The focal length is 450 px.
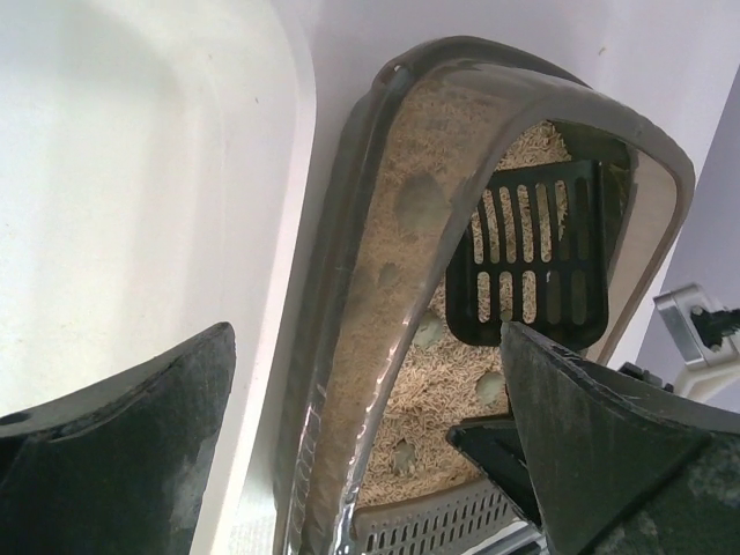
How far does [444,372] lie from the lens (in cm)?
36.5

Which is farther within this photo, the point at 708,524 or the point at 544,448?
the point at 544,448

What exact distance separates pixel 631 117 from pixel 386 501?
28.9 cm

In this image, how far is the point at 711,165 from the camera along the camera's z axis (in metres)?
0.59

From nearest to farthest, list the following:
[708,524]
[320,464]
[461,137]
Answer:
[708,524] < [461,137] < [320,464]

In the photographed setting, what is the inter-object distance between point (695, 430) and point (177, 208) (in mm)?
223

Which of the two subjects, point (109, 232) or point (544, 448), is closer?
point (544, 448)

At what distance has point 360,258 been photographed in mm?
210

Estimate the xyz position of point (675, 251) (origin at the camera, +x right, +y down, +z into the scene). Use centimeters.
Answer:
(43.8, -3.9, 64.5)

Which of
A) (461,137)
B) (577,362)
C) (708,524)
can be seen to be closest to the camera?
(708,524)

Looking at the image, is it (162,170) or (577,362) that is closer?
(577,362)

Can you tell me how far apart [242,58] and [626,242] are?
307 millimetres

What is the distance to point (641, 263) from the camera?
1.099 ft

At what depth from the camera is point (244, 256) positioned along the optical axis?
0.20m

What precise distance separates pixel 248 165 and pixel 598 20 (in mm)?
330

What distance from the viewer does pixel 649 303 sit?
1.913 feet

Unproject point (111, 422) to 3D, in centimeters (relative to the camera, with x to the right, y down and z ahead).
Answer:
(-4.7, 2.6, 7.9)

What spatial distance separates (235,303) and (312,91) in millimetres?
98

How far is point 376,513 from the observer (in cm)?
28.6

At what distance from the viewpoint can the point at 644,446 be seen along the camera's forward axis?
7.0cm

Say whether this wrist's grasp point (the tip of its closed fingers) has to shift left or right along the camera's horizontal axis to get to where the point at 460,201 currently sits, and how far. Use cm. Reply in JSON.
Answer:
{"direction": "right", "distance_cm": 3.8}

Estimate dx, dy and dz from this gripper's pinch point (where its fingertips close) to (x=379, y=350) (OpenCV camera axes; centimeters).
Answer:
(0.5, 1.5, 6.2)

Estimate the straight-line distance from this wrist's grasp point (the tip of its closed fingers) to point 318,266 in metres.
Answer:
0.08

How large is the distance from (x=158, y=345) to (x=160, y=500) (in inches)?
6.20

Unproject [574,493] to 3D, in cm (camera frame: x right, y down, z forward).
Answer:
(4.3, 4.6, 9.6)

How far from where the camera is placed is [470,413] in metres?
0.38

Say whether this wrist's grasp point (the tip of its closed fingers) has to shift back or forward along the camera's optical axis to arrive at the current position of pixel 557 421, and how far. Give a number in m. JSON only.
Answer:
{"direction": "back", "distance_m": 0.046}
